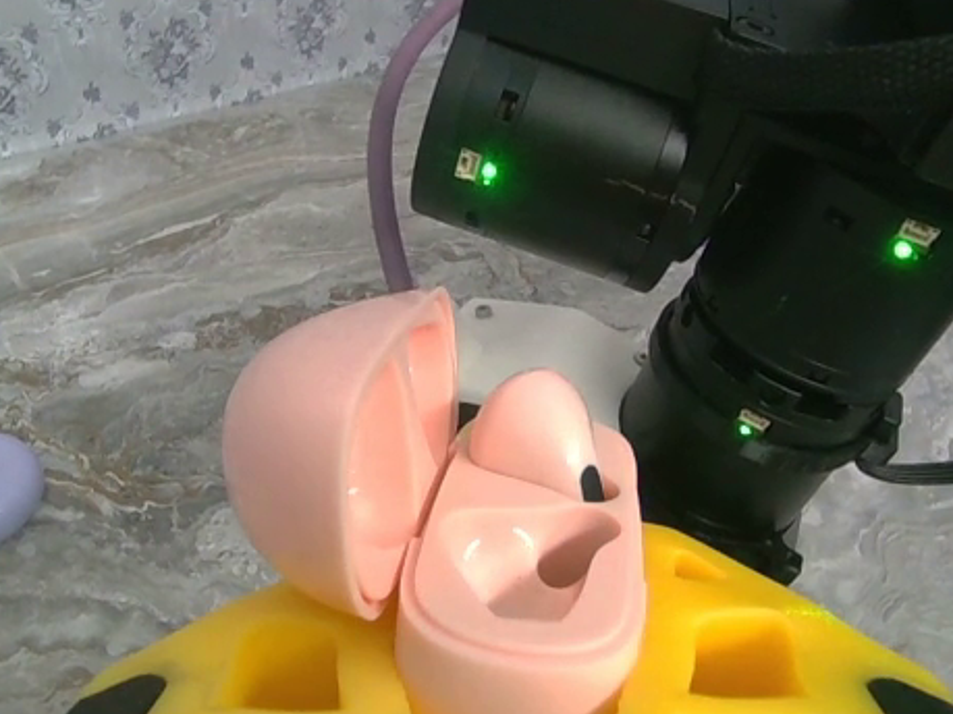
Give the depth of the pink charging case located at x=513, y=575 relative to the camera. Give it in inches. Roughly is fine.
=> Looks like 3 inches.
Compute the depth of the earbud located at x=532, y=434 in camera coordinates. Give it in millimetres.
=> Its depth is about 84 millimetres.
